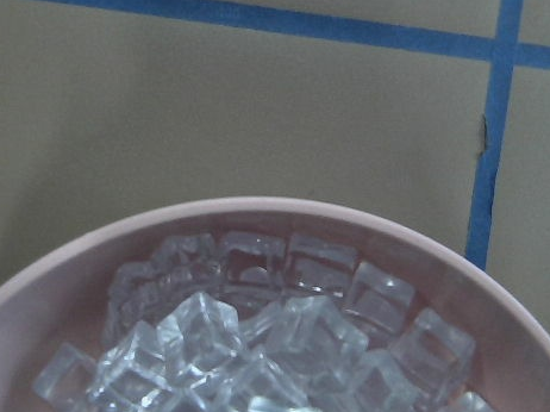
(1) I'd like to know the distance between the spot at 149,324 and the spot at 94,329. [centimeters] Tell me briefly.
Solution: About 2.8 cm apart.
(2) Need the closer of the spot at 444,33 and the spot at 149,324 to the camera. Answer in a sentence.
Solution: The spot at 149,324 is nearer.
(3) What distance is the spot at 51,106 from the camera at in centimeters? Tell me briefly.
Solution: Around 22.3 cm.
(4) Find the depth of the spot at 347,63. [centimeters] Tell me briefly.
Solution: Looks like 23.6 cm.
